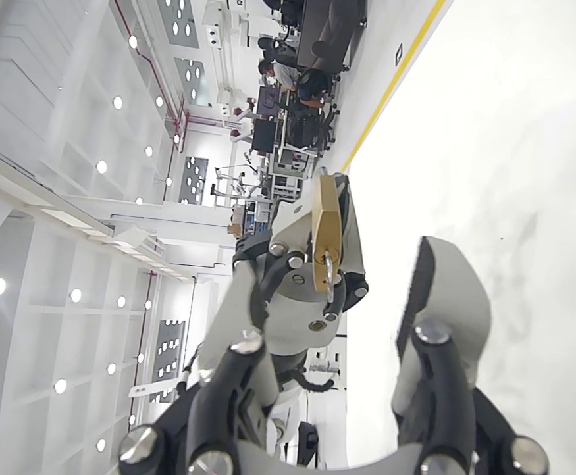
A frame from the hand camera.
- pixel x=148, y=352 z-depth: 673.1 cm
- pixel x=205, y=314 depth: 686.8 cm
- distance from camera to pixel x=526, y=404: 19.9 cm
- pixel x=540, y=122 camera range: 21.7 cm
- estimated depth of pixel x=558, y=460: 16.6 cm
- pixel x=281, y=247 depth value: 20.1 cm
- camera depth of pixel x=561, y=244: 19.0 cm
